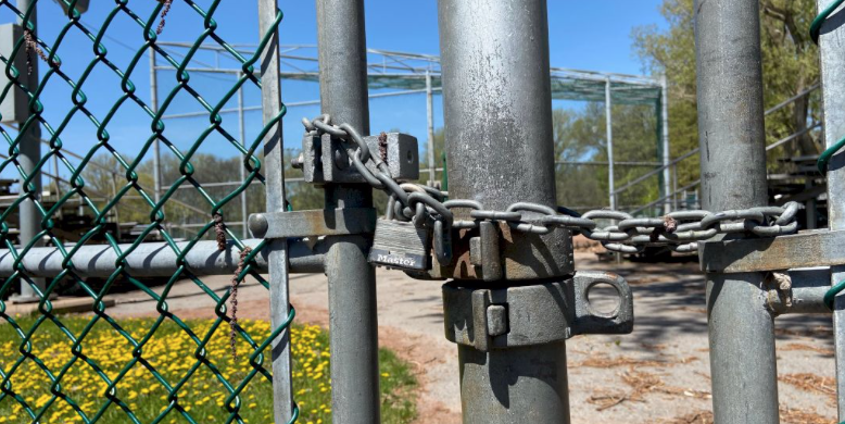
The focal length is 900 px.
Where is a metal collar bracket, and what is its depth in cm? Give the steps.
Pixel: (534, 311)
Opposite edges: (445, 320), (632, 304)
Apparent size = sqrt((632 - 445)^2 + (320 - 304)^2) = 188 px
True size ≈ 14.6 cm
Depth = focal length * true size / apparent size = 900 * 14.6 / 188 = 69.9 cm
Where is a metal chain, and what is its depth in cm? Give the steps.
Pixel: (550, 219)
Opposite edges: (306, 127), (793, 232)
Apparent size = sqrt((793 - 306)^2 + (232 - 127)^2) = 498 px
True size ≈ 37.8 cm
Depth = focal length * true size / apparent size = 900 * 37.8 / 498 = 68.3 cm
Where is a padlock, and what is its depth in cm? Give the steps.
Pixel: (401, 246)
Opposite edges: (374, 238), (430, 253)
Apparent size = sqrt((430 - 374)^2 + (253 - 238)^2) = 58 px
True size ≈ 4.6 cm
Depth = focal length * true size / apparent size = 900 * 4.6 / 58 = 71.4 cm
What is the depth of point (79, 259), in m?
0.963
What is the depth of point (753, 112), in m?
0.672
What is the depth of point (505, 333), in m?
0.695
